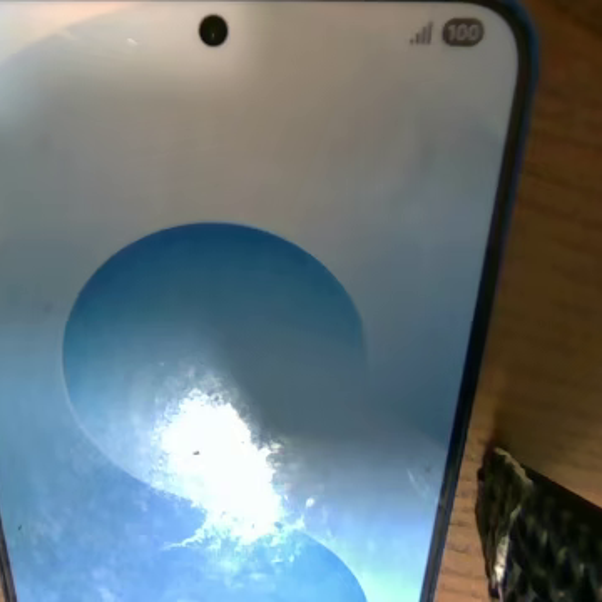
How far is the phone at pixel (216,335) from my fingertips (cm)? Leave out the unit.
3.5

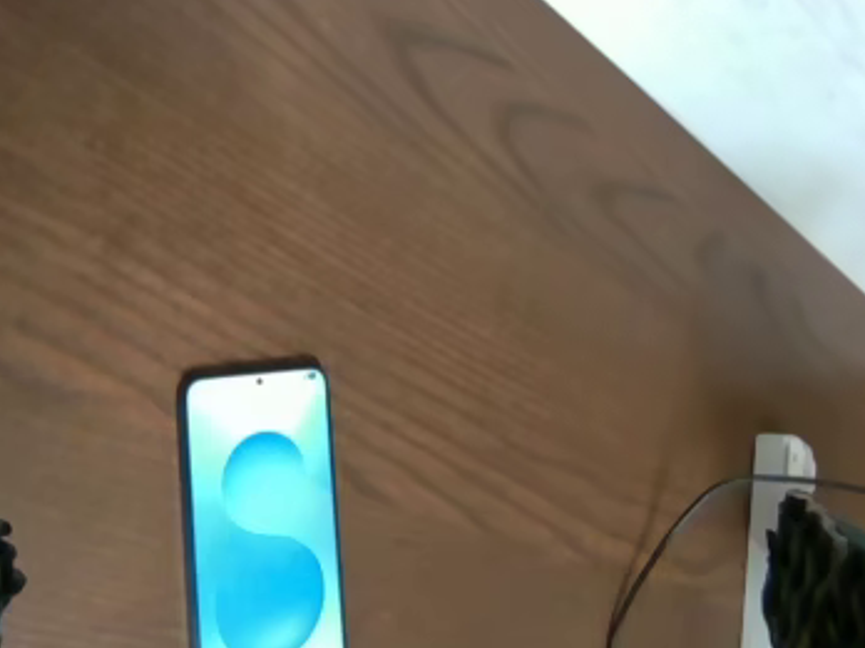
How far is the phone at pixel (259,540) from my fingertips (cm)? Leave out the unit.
28.4

